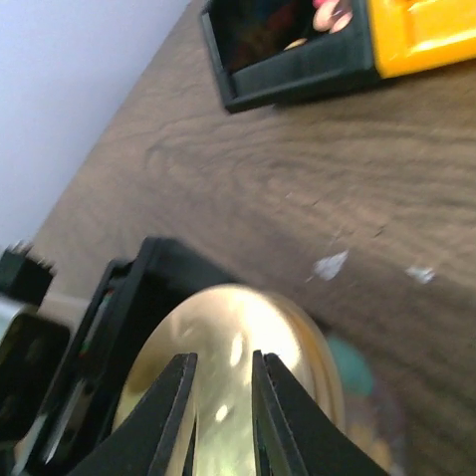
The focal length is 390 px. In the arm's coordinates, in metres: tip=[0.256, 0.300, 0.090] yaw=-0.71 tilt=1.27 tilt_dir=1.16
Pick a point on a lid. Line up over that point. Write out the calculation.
Lid: at (227, 322)
Where the gripper would land: (368, 438)
Offset right in the picture ≈ -0.012 m
Offset up in the picture ≈ 0.026 m
Picture right, in the arm's axes = (cos(yaw), sin(yaw)) = (cos(-0.71), sin(-0.71)) = (0.758, -0.652)
Picture up, in the arm's axes = (-sin(yaw), cos(yaw)) = (0.652, 0.758)
Move = offset right · picture right + offset up · picture up = -0.012 · (0.758, -0.652) + 0.026 · (0.652, 0.758) = (0.008, 0.028) m
Target = tip + move = (0.256, 0.300) + (0.008, 0.028) = (0.264, 0.328) m
Length of the move = √(0.008² + 0.028²) = 0.029 m
Lined up before the move (within 0.02 m)? 0.029 ≥ 0.02, so no
